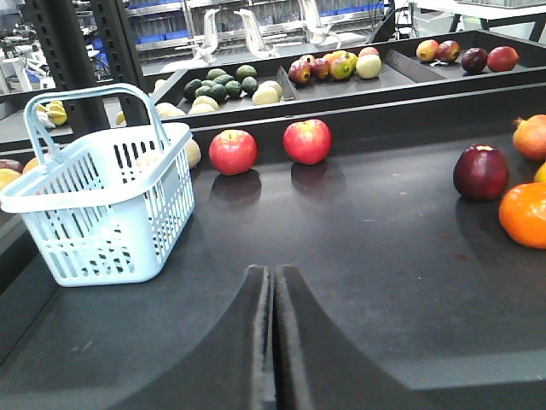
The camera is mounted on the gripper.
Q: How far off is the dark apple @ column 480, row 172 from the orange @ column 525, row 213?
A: roughly 118 millimetres
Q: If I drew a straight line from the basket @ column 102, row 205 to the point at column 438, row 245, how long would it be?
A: roughly 436 millimetres
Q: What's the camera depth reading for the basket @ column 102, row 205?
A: roughly 505 millimetres
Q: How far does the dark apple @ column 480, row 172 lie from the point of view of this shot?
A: roughly 626 millimetres
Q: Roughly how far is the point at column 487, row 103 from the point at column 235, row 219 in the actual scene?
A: roughly 630 millimetres
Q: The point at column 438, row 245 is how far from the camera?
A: roughly 573 millimetres
